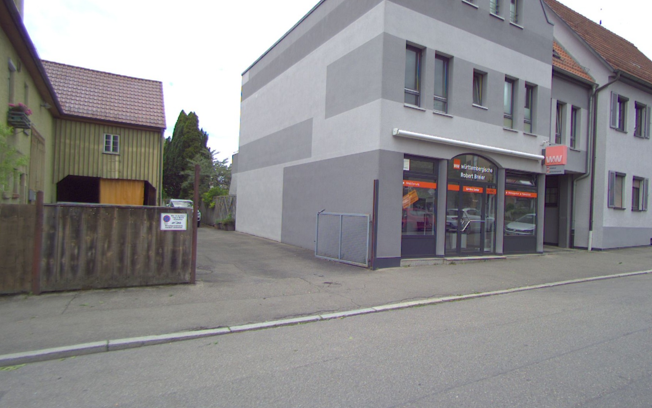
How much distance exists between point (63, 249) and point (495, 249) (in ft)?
37.7

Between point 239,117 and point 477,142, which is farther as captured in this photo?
point 239,117

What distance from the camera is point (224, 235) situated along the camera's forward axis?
15.8 meters

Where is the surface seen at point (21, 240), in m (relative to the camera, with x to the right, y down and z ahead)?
(-4.79, 0.56, 6.08)

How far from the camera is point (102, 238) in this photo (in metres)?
6.63

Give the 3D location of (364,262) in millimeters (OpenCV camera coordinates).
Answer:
(985, 1449, 9809)

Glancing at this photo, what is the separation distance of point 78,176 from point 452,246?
24008mm

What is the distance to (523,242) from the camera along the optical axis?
13129mm

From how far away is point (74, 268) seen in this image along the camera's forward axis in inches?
254

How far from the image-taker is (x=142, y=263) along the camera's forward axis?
6.96 metres

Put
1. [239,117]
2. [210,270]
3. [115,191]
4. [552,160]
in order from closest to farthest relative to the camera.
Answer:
1. [210,270]
2. [552,160]
3. [239,117]
4. [115,191]

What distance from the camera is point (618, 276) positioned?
9.40 metres

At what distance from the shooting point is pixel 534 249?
13.3m

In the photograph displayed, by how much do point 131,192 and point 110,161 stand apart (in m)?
1.91

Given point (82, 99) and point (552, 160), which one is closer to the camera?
point (552, 160)

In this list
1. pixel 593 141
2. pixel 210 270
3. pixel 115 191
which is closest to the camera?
pixel 210 270

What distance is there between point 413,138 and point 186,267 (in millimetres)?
6494

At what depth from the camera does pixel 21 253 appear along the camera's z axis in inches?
239

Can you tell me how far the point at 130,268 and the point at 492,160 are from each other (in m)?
10.6

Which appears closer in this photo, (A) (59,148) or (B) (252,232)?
(B) (252,232)

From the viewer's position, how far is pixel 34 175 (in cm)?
1564

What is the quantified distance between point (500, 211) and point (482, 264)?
277 cm

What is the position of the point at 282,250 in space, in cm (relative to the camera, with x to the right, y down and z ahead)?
(-137, 139, 1201)
